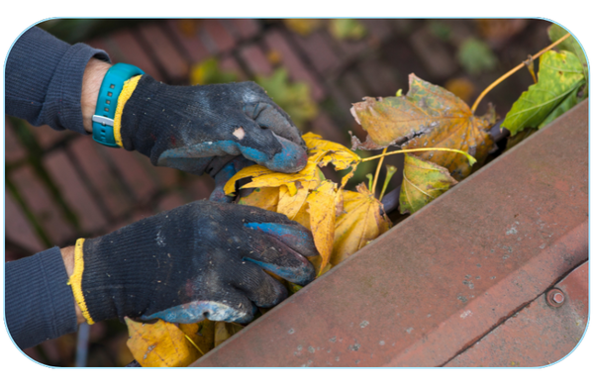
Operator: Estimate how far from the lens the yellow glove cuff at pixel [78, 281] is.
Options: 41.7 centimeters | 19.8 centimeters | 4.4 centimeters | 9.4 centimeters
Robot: 41.7 centimeters
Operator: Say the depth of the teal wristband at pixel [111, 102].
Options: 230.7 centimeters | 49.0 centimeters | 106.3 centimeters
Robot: 49.0 centimeters
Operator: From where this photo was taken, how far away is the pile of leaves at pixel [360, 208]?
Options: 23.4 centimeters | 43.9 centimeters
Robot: 43.9 centimeters
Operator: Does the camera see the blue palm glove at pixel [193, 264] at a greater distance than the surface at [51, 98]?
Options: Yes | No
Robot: No
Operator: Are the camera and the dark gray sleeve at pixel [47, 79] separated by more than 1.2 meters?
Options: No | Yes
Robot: No
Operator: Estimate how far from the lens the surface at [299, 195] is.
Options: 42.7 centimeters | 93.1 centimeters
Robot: 42.7 centimeters
